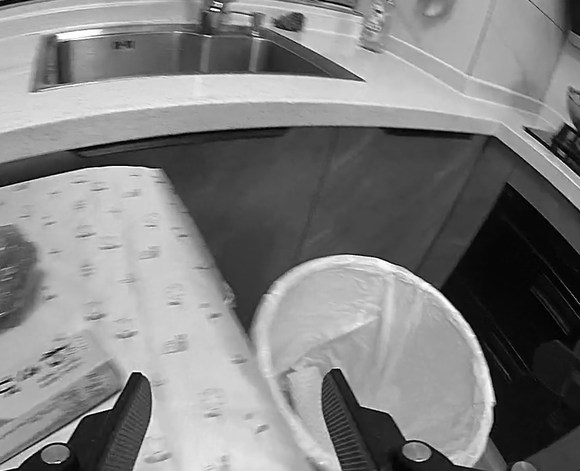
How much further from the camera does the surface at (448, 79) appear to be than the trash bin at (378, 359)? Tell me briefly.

About 44.8 centimeters.

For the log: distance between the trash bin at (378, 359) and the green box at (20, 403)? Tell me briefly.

~41.2 centimeters

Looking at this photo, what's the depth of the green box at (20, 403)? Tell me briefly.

Close to 17.3 centimeters.

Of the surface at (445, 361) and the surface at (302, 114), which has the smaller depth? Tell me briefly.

the surface at (445, 361)

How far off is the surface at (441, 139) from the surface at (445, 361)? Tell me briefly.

About 53.0 centimeters, straight-line.

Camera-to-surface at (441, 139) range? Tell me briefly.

Estimated at 77.3 centimeters.

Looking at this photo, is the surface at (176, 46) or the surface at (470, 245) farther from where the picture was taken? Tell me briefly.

The surface at (470, 245).

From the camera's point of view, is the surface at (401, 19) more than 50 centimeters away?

yes

